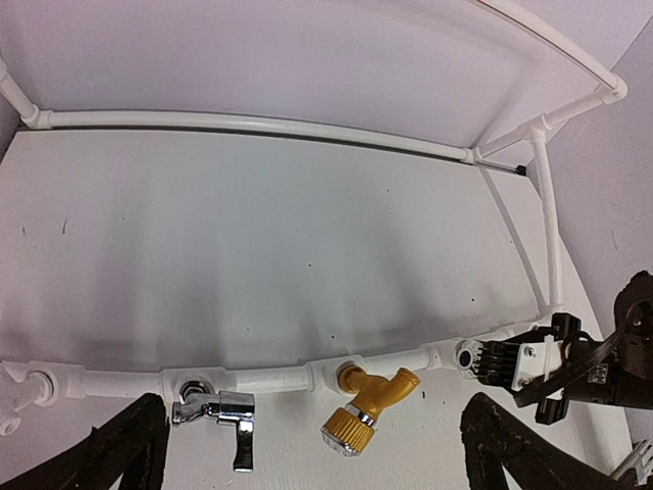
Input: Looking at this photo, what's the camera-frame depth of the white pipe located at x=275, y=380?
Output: 34.3cm
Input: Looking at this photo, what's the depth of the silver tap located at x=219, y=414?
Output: 24.3cm
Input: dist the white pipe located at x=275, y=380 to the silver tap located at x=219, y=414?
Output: 10.6cm
